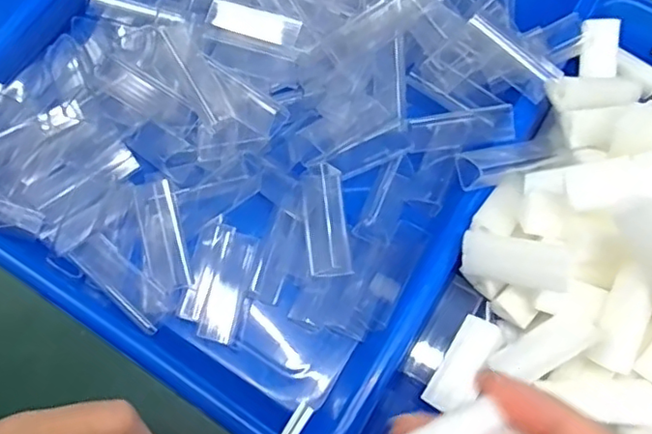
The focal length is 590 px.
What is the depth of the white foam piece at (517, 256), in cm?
26.0
